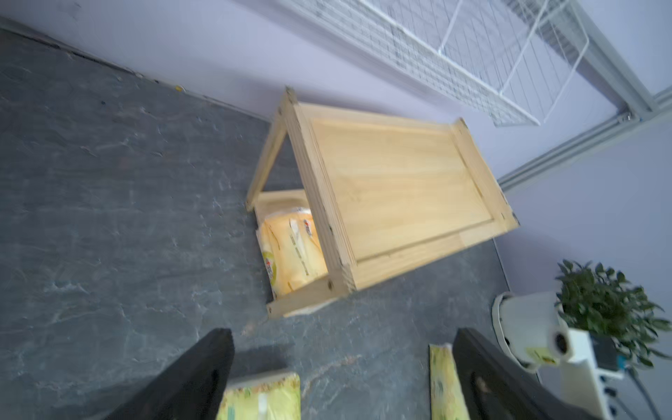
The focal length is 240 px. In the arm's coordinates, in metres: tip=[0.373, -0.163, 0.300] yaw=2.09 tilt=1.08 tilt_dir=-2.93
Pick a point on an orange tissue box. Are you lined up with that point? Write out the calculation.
Orange tissue box: at (291, 247)
Where the gripper would land if lowered straight down: (234, 351)
Error right in the image: about 0.045 m
Error up in the image: about 0.123 m
Image right, in the arm's axes = (cos(yaw), sin(yaw)) = (cos(2.09), sin(2.09)) = (-0.496, 0.868)
Image up, in the arm's axes = (-sin(yaw), cos(yaw)) = (-0.868, -0.496)
Move = error right * image right + error up * image up = 0.045 * (-0.496, 0.868) + 0.123 * (-0.868, -0.496) = (-0.129, -0.022) m
New position = tip + move = (0.373, -0.163) + (-0.129, -0.022) = (0.244, -0.185) m
Distance to move = sqrt((-0.129)^2 + (-0.022)^2) = 0.131 m
Lined up (within 0.02 m)? 0.131 >= 0.02, so no
